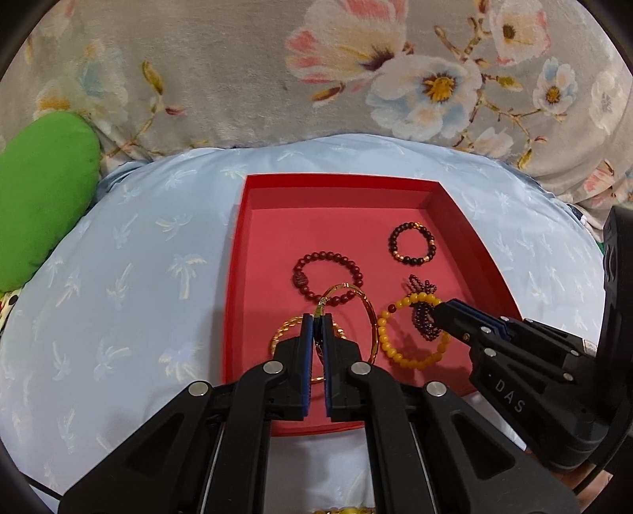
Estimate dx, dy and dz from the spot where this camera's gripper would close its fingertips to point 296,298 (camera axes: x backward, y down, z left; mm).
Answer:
(-83, 2, 18)

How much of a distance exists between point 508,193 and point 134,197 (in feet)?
2.037

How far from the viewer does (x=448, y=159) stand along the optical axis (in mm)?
374

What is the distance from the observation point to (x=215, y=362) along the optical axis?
0.541 ft

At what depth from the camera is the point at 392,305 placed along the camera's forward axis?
21.1 cm

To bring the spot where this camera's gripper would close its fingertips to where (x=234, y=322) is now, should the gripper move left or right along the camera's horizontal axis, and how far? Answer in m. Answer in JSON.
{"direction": "left", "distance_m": 0.059}

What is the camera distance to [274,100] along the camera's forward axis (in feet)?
1.086

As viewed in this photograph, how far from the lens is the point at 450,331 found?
142 mm

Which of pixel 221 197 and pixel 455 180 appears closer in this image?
pixel 221 197

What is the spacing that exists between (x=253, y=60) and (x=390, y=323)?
0.385 m

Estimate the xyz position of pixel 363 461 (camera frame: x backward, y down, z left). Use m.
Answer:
(-0.126, 0.147, -0.033)

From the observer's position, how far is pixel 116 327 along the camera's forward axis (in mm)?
167

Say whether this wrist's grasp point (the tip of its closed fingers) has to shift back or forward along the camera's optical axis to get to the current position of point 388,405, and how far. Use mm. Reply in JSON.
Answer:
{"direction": "back", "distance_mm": 74}

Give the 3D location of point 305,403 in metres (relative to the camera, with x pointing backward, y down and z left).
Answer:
(-0.063, 0.043, 0.004)

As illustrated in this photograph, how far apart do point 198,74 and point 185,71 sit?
2.2 centimetres

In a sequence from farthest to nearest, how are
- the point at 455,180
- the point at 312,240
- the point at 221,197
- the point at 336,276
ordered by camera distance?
the point at 455,180 → the point at 221,197 → the point at 312,240 → the point at 336,276

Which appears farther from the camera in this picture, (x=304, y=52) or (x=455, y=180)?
(x=455, y=180)

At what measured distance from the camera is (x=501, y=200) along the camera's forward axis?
324 millimetres

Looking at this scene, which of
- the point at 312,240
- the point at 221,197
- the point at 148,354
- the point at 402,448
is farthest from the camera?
the point at 221,197

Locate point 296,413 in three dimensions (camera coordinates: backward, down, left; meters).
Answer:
(-0.062, 0.047, 0.006)

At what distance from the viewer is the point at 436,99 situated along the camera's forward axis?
332 millimetres

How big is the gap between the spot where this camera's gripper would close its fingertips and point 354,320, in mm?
82

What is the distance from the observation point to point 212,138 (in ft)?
1.214

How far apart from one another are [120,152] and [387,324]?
1.808ft

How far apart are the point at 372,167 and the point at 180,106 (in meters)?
0.329

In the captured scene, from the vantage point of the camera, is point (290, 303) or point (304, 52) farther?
point (304, 52)

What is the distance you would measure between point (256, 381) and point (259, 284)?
157 mm
